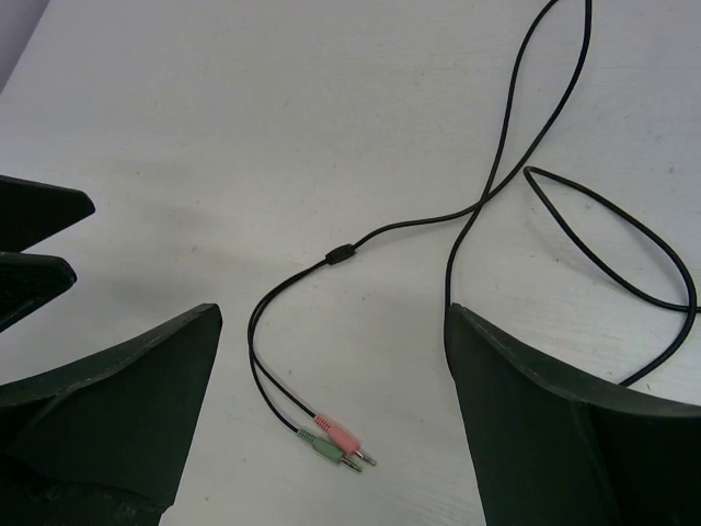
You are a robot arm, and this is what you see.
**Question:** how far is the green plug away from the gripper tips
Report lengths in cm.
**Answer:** ~15.3 cm.

